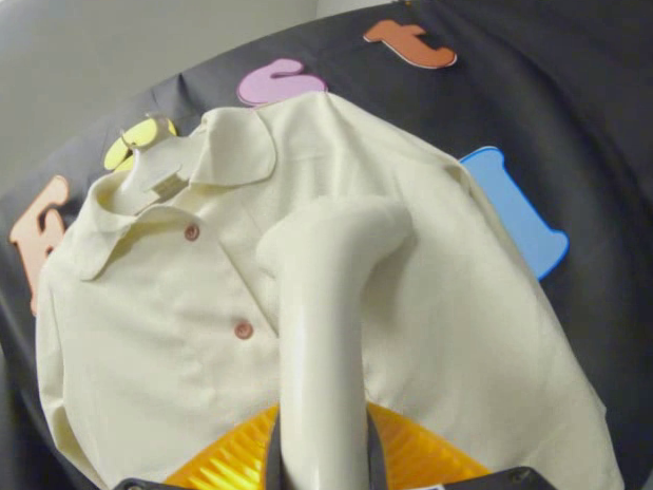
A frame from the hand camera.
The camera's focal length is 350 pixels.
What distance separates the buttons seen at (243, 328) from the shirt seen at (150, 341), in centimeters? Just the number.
7.9
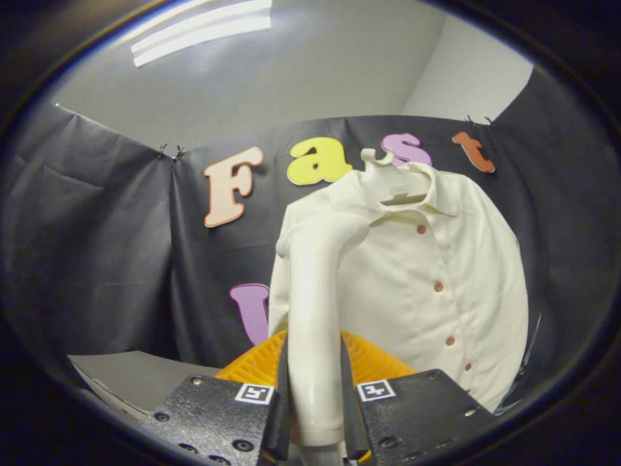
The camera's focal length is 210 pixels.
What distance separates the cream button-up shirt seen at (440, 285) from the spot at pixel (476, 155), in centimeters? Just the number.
92.3
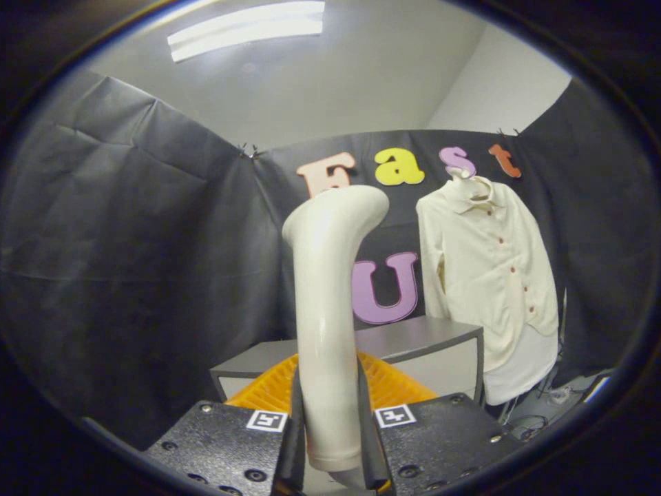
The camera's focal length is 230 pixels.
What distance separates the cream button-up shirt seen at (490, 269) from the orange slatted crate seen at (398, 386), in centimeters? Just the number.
55.4
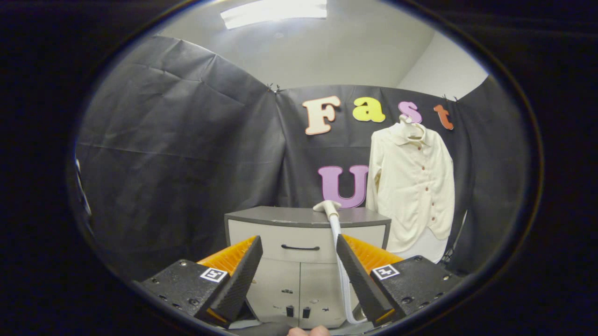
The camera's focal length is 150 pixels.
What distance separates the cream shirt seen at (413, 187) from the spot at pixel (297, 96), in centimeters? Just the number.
102.4
